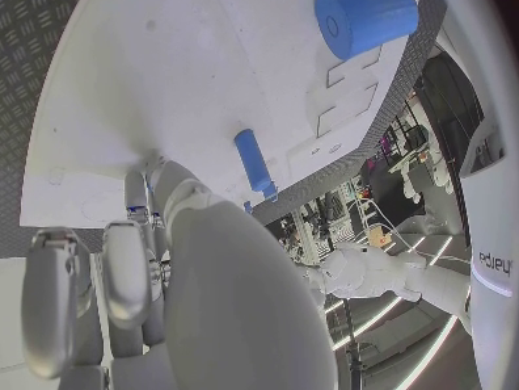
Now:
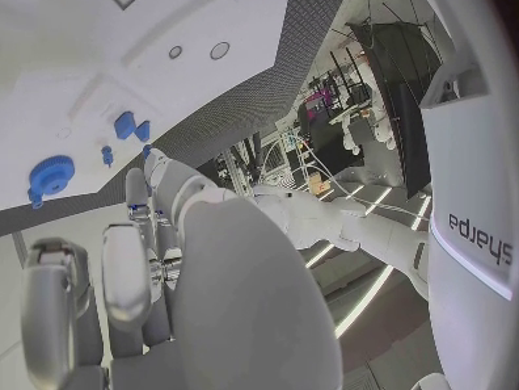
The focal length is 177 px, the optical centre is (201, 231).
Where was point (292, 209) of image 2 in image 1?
[367, 262]
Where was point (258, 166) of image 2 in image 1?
[330, 220]
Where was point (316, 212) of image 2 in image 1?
[384, 264]
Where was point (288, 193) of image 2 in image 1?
[363, 248]
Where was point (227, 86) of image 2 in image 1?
[327, 163]
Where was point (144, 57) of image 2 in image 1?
[300, 150]
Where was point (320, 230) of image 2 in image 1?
[387, 281]
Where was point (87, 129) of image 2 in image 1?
[243, 186]
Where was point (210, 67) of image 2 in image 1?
[325, 154]
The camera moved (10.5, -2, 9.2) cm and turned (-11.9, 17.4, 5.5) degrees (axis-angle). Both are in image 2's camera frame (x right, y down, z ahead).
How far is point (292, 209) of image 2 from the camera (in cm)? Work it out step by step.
Same point in image 1: (367, 262)
Lens distortion: too large to triangulate
Depth ≈ 33.5 cm
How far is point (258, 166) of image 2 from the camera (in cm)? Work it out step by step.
Same point in image 1: (330, 220)
Lens distortion: too large to triangulate
Depth ≈ 73.3 cm
